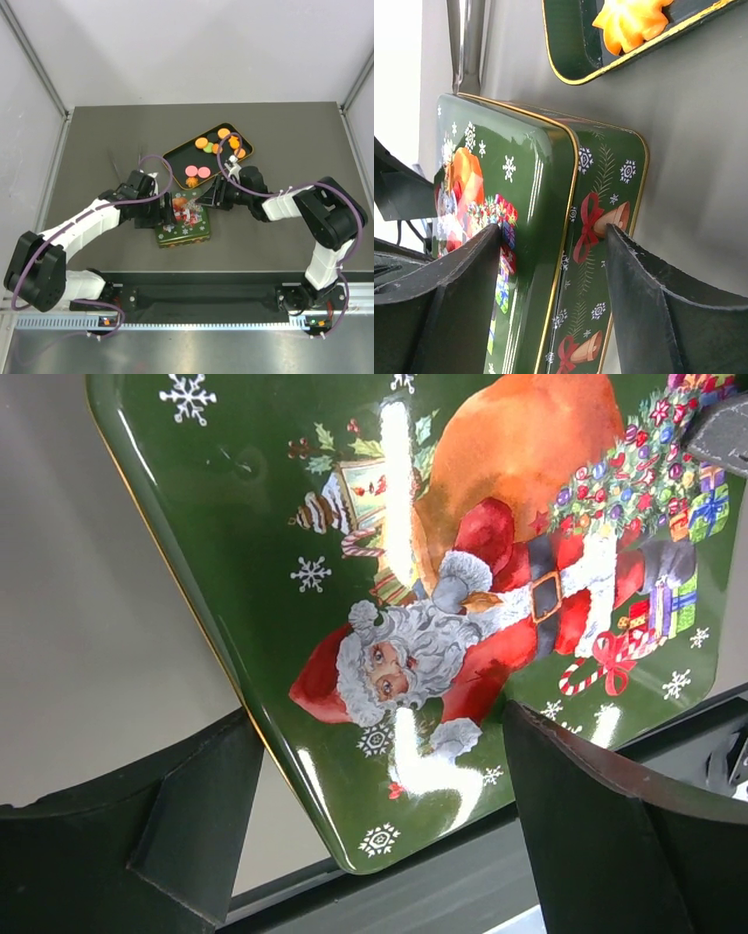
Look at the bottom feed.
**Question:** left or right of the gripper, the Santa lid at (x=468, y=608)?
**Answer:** Right.

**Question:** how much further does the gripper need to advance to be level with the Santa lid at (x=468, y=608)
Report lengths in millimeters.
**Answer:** 7 mm.

